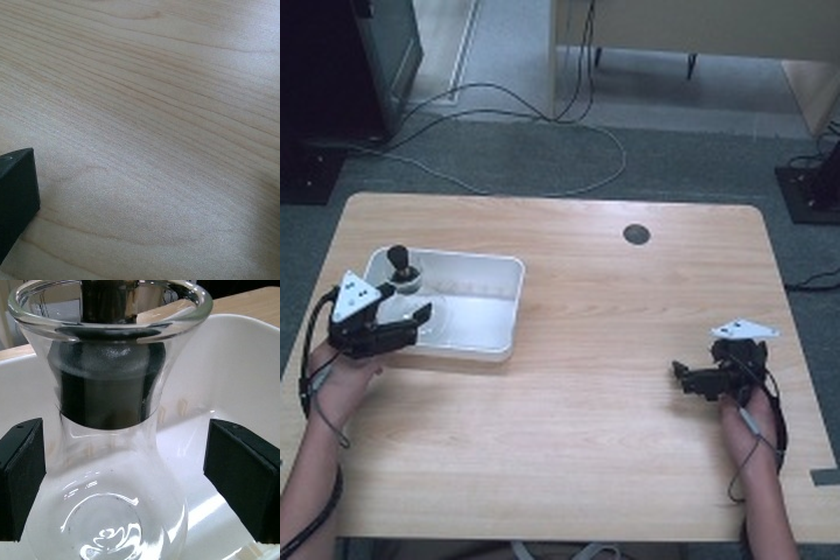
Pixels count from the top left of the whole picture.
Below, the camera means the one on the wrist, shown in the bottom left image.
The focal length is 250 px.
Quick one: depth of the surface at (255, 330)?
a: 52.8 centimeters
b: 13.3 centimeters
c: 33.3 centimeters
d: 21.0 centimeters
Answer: d: 21.0 centimeters
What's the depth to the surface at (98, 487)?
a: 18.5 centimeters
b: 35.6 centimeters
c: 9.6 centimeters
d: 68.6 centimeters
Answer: a: 18.5 centimeters
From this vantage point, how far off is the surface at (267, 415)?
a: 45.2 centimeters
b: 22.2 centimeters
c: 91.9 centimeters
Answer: b: 22.2 centimeters
